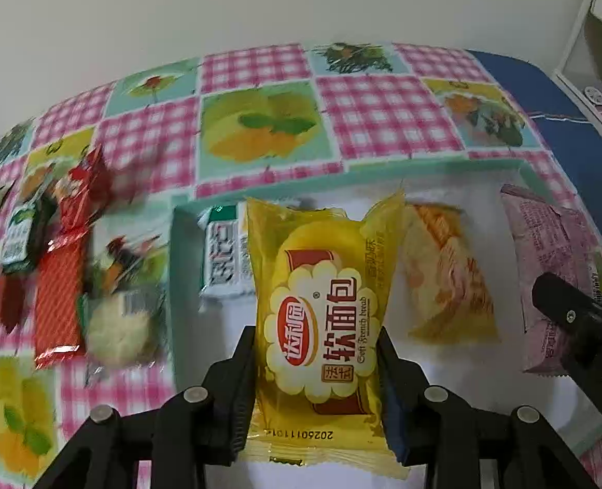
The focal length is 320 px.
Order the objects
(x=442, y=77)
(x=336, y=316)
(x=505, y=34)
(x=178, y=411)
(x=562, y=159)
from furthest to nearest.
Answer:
(x=505, y=34) > (x=442, y=77) > (x=562, y=159) > (x=336, y=316) > (x=178, y=411)

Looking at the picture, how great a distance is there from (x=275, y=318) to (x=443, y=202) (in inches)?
7.67

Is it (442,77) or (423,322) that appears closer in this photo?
(423,322)

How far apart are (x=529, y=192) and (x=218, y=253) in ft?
0.603

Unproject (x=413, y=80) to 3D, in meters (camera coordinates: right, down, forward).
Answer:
(0.128, -0.190, 0.317)

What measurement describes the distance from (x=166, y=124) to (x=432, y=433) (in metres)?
0.327

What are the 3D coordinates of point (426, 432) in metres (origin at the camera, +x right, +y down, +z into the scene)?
(0.031, 0.047, 0.066)

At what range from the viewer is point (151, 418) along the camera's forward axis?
6.9cm

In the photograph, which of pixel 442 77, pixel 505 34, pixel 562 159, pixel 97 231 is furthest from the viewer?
pixel 505 34

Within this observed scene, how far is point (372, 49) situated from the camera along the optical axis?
13.73 inches

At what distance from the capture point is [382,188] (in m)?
0.229

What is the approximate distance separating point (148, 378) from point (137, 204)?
0.477 ft

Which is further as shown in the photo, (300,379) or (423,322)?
(423,322)

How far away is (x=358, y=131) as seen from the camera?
274 mm

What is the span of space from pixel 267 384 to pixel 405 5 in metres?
0.459

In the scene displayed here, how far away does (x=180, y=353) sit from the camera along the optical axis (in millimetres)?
167

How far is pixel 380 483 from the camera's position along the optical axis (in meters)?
0.143

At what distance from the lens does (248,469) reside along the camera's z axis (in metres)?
0.150

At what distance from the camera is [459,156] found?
0.263m

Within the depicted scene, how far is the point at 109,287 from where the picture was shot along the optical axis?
0.212 metres

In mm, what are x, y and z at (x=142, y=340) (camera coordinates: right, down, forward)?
(-98, 58, 172)

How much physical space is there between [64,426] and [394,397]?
9.23 inches

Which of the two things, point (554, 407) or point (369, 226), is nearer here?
point (369, 226)
